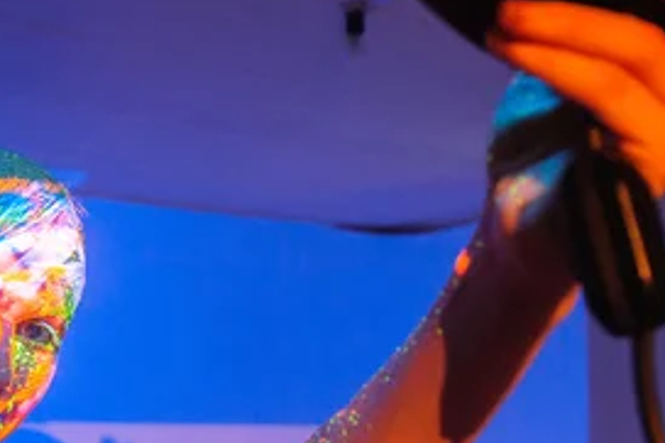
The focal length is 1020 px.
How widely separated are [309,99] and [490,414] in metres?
1.95

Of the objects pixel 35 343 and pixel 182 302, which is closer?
pixel 35 343

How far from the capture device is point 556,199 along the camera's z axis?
504 mm

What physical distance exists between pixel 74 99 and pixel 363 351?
77.4 inches

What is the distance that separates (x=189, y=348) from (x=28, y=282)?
2.42 m

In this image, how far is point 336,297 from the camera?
160 inches

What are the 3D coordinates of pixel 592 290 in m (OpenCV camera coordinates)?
(0.10, 0.03, 0.41)

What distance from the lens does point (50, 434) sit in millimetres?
3074

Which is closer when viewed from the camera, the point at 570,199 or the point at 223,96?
the point at 570,199

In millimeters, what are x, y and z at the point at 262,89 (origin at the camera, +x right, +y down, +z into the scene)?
(-171, -315, 2479)

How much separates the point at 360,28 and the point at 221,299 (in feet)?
5.64

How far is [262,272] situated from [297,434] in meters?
0.62

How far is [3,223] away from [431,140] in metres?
1.98

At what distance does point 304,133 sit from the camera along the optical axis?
285 centimetres

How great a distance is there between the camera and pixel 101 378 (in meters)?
3.22

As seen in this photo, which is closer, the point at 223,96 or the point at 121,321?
the point at 223,96

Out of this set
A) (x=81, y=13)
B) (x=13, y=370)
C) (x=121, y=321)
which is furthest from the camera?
(x=121, y=321)

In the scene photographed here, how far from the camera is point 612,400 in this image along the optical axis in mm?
3380

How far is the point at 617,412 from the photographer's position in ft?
11.0

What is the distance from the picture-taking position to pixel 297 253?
13.0ft

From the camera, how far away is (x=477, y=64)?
7.93 feet

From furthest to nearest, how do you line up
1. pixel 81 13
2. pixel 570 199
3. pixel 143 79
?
pixel 143 79 > pixel 81 13 > pixel 570 199

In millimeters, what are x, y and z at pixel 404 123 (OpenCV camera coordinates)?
(187, -259, 2814)
